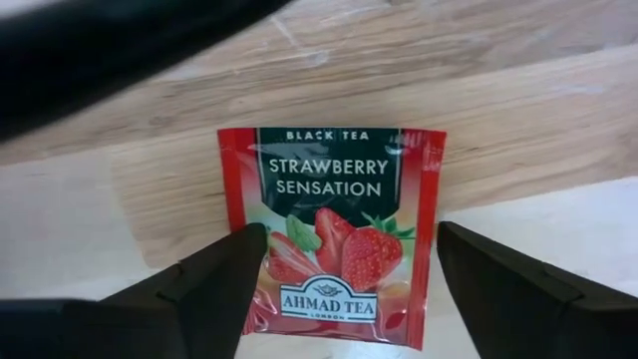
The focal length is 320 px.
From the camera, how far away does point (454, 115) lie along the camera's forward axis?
8.9cm

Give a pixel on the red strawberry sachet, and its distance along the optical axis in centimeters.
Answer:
(334, 229), 9.4 centimeters

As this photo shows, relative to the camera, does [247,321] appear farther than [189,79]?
Yes

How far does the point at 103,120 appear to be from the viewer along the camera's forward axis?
86 millimetres

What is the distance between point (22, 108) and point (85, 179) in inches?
0.90

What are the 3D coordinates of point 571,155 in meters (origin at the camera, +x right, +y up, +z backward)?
(0.074, 0.008, -0.094)

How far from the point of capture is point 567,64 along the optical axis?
85mm

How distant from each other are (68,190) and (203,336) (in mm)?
62

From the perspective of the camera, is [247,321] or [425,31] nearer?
[425,31]

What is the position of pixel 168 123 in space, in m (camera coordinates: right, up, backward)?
(-0.041, 0.016, -0.087)

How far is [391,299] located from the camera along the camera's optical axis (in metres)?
0.100

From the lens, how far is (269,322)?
0.106 metres

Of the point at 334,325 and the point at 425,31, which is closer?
the point at 425,31

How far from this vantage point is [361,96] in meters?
0.086

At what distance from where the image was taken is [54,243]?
9.8 cm

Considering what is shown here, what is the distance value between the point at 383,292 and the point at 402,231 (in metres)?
0.021

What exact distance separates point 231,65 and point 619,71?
103 millimetres

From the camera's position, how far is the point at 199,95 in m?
0.085
